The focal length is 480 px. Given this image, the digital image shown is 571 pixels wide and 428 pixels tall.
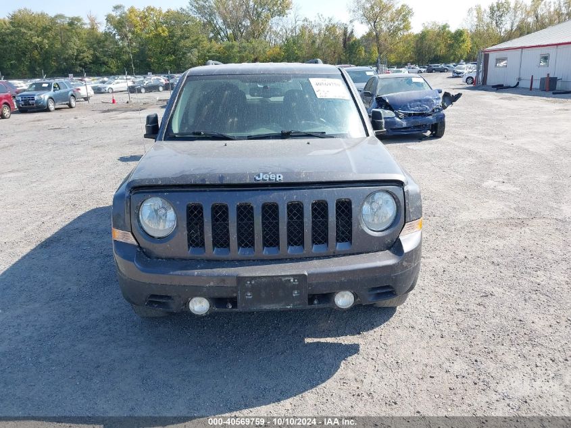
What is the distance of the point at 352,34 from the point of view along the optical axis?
70.6m

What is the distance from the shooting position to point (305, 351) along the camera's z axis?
3357mm

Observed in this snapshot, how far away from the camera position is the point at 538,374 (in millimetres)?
2998

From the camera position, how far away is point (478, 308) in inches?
151

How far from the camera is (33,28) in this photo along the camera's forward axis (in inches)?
2948

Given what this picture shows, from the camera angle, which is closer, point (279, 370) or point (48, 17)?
point (279, 370)

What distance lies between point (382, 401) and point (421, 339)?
2.55ft

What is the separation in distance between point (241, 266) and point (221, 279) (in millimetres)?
147

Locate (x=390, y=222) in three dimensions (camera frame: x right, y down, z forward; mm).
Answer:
(688, 53, 3102)

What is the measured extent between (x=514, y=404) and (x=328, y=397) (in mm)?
1071

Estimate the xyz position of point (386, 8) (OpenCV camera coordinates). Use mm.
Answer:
(16387, -33212, 76812)

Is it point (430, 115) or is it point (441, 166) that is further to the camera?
point (430, 115)

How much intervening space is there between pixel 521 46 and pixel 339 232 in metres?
37.8

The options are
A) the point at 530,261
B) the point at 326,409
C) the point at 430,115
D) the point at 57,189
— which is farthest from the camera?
the point at 430,115

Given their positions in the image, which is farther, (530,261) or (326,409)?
(530,261)

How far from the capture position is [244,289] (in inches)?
113

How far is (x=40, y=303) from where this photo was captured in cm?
415

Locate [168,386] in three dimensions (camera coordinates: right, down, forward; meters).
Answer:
(-0.74, 1.09, 3.01)

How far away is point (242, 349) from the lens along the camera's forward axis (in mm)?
3396

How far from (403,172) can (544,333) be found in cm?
158

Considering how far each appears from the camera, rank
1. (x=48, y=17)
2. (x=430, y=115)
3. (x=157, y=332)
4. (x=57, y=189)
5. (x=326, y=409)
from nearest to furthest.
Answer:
(x=326, y=409)
(x=157, y=332)
(x=57, y=189)
(x=430, y=115)
(x=48, y=17)

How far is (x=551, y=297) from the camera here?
13.0 ft

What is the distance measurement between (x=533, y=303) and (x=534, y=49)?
35.4 meters
